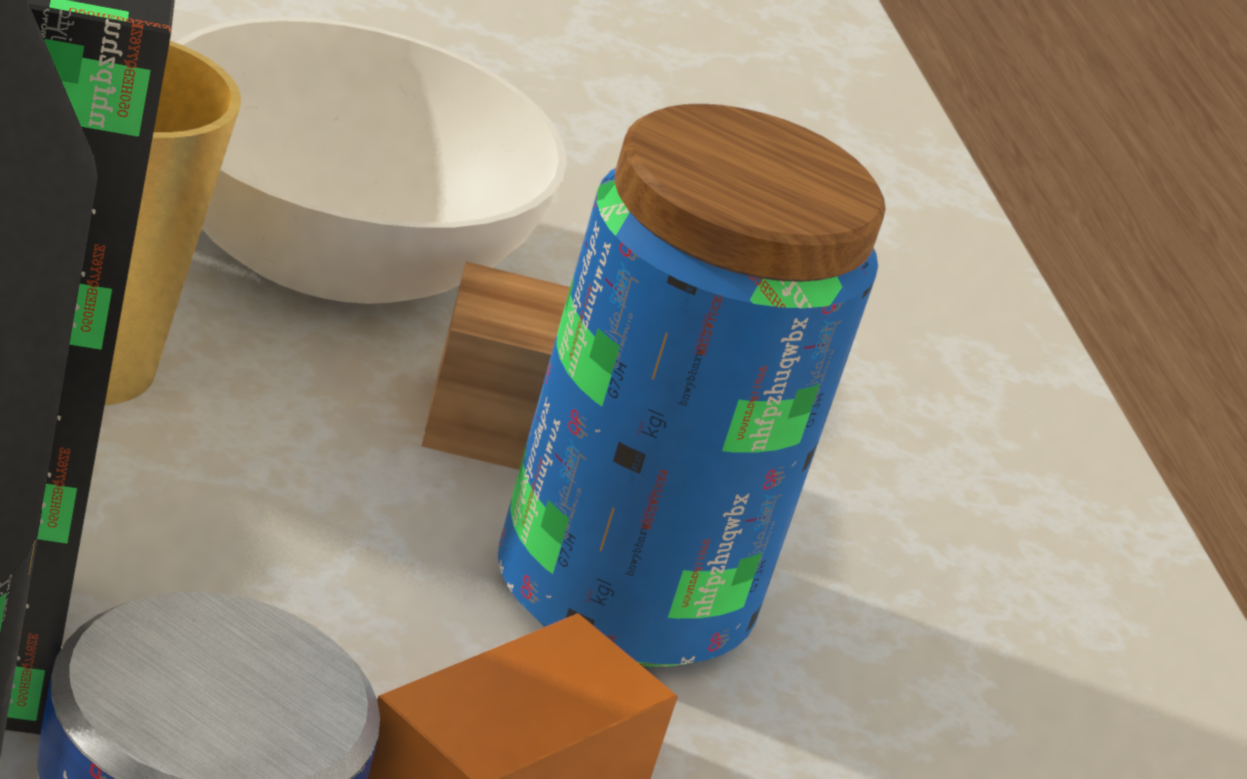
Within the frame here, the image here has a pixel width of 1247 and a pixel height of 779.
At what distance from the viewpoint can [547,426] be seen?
0.788 m

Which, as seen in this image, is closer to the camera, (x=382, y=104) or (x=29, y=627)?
(x=29, y=627)

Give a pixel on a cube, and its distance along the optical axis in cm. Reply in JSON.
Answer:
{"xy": [494, 365], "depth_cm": 85.9}

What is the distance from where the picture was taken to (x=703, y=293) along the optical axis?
2.410 ft

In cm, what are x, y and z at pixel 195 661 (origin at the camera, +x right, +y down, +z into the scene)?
(-11.1, 7.1, 70.4)

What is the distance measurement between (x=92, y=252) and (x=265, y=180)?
347 millimetres

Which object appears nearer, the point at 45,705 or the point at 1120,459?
the point at 45,705

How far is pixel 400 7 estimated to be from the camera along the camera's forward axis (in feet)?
3.773

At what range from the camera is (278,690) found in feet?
2.304

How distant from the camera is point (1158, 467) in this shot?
87.80 inches

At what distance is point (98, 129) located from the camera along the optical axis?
24.47 inches

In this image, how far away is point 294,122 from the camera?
39.20 inches

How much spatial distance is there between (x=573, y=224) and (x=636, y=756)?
12.70 inches

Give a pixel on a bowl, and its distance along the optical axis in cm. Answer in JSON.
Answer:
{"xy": [371, 160], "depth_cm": 100.1}

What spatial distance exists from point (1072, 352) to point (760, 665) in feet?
0.892

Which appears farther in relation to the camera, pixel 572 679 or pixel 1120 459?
pixel 1120 459

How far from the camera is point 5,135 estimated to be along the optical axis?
0.469m

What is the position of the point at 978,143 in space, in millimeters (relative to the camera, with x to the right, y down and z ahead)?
(350, -242, 2676)

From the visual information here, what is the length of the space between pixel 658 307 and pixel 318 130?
29.3 cm
